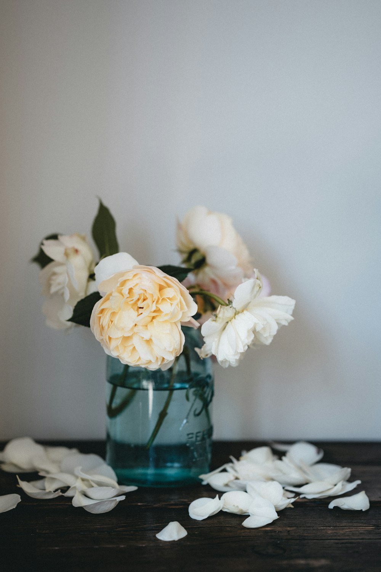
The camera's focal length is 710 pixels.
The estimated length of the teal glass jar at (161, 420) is 12.7 cm.
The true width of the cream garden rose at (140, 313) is 8.4 cm.
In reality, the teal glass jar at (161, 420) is 8.5 cm wide.
